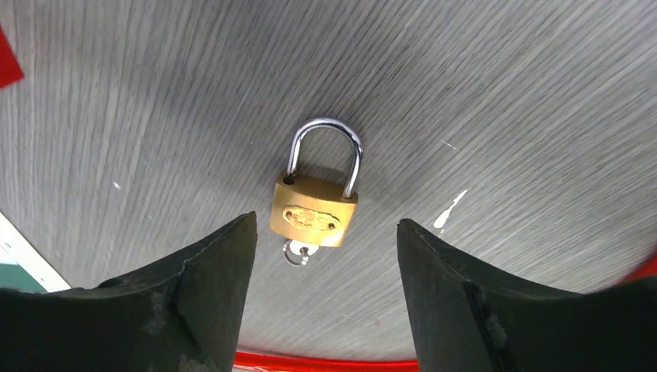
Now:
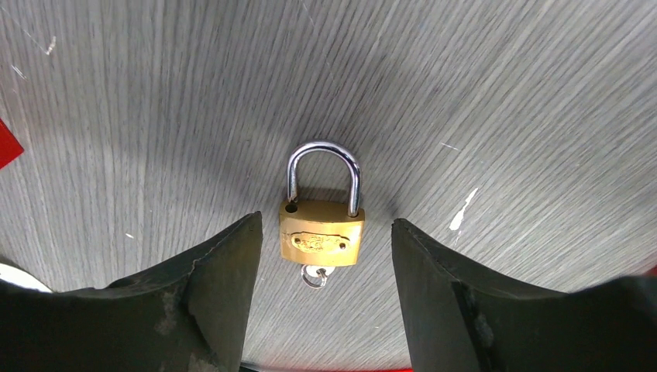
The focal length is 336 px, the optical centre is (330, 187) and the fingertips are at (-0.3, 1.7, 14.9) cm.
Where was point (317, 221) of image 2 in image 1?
[312, 197]
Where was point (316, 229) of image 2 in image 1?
[309, 204]
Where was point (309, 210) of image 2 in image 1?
[305, 185]
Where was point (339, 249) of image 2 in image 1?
[327, 229]
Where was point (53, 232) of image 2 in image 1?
[36, 169]
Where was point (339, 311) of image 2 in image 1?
[312, 294]
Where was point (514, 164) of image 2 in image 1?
[505, 172]
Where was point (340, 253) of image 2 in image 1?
[327, 233]
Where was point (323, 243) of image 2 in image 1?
[313, 220]
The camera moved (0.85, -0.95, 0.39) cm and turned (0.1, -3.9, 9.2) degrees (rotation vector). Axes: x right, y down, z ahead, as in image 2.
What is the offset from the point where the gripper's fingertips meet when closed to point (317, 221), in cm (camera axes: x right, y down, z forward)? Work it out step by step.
Same point in image 1: (312, 197)
Lens distortion: small
Corrected for the turn = (312, 197) rotated by (-0.1, 3.9, -9.2) degrees = (337, 198)
Disparity in y = 198 - 221 = -23 px
Pixels from centre = 198 - 187 = 11 px
Depth = (focal length * move down - pixels from centre * move ahead) / disparity = (336 * (-0.95) - 11 * 0.39) / (-23) = (-319.2 - 4.29) / (-23) = -323.49 / (-23) = 14.1 cm
Right of the camera = (x - centre x) * depth / focal length = (317 - 330) * 14.1 / 336 = -0.5 cm
Down from the camera = (y - centre y) * depth / focal length = (221 - 187) * 14.1 / 336 = 1.4 cm
From the fingertips = (right, down, depth) - fingertips = (-0.5, 1.4, 14.1) - (-0.3, 1.7, 14.9) = (-0.2, -0.3, -0.8) cm
Between the fingers? yes
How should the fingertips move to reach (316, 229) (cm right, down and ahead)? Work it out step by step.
Same point in image 1: (309, 204)
Lens distortion: small
Corrected for the turn = (309, 204) rotated by (-0.1, 3.9, -9.2) degrees = (335, 206)
Disparity in y = 206 - 229 = -23 px
Pixels from centre = 206 - 187 = 19 px
Depth = (focal length * move down - pixels from centre * move ahead) / disparity = (336 * (-0.95) - 19 * 0.39) / (-23) = (-319.2 - 7.41) / (-23) = -326.61 / (-23) = 14.2 cm
Right of the camera = (x - centre x) * depth / focal length = (316 - 330) * 14.2 / 336 = -0.6 cm
Down from the camera = (y - centre y) * depth / focal length = (229 - 187) * 14.2 / 336 = 1.8 cm
From the fingertips = (right, down, depth) - fingertips = (-0.6, 1.8, 14.2) - (-0.3, 1.7, 14.9) = (-0.3, 0.1, -0.7) cm
Between the fingers? yes
